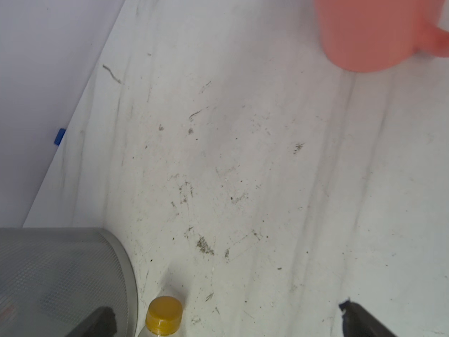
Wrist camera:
Operator: How far sideways must you move the gripper to be aligned with the yellow cap located at (163, 316)?
Robot: left 6.5 cm
Operator: how far do I still have to push forward to be even with the yellow cap located at (163, 316)
Robot: 11.2 cm
